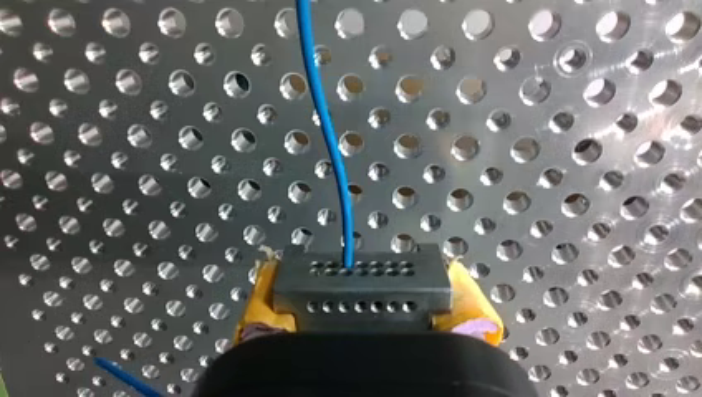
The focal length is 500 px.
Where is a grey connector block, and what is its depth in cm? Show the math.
Position in the image: (381, 296)
Edge pixels: (274, 288), (449, 288)
Size in the image = 449 - 274 = 175 px
Real size: about 4.1 cm
Distance = focal length * real size / size in the image = 500 * 4.1 / 175 = 11.7 cm
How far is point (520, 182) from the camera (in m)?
0.178
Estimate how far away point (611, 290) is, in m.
0.193
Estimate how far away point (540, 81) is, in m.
0.162
